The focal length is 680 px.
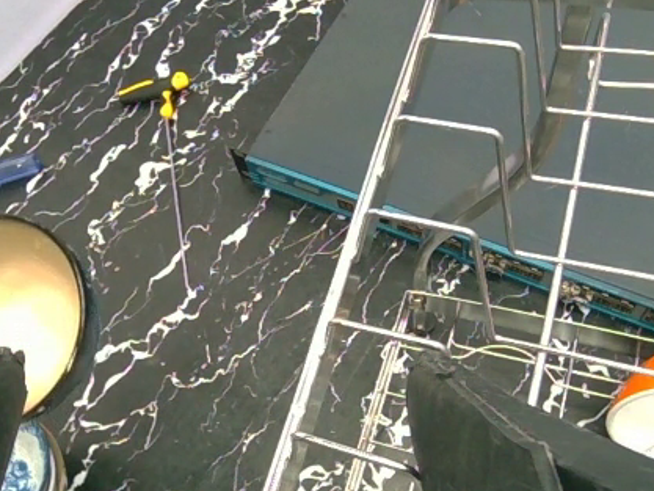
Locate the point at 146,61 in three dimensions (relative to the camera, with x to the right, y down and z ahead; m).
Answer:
(-0.206, -0.208, 0.763)

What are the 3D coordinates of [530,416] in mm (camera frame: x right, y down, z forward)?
(30, 26, 104)

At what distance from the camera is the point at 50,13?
809 mm

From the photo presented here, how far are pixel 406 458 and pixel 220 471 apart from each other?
0.15 metres

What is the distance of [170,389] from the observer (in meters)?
0.57

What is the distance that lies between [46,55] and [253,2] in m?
0.26

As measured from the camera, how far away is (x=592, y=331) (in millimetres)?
550

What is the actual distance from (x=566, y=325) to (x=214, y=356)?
28.6 centimetres

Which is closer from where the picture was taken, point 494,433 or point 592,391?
point 494,433

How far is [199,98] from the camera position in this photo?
28.58 inches

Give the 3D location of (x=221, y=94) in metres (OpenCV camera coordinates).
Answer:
(-0.114, -0.159, 0.723)

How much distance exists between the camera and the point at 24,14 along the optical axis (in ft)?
2.56

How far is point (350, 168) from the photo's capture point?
604 millimetres

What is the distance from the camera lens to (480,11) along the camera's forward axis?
670 mm

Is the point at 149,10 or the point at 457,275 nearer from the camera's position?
the point at 457,275

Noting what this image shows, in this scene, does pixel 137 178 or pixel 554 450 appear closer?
pixel 554 450

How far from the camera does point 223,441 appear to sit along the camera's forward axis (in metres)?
0.54

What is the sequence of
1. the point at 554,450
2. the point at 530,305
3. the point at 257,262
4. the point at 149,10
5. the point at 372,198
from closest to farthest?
the point at 554,450
the point at 372,198
the point at 530,305
the point at 257,262
the point at 149,10

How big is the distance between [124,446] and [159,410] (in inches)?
1.62

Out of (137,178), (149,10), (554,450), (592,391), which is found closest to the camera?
(554,450)

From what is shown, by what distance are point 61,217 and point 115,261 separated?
0.09 m

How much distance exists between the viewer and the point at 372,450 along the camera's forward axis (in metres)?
0.53

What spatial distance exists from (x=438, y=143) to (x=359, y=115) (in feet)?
0.25
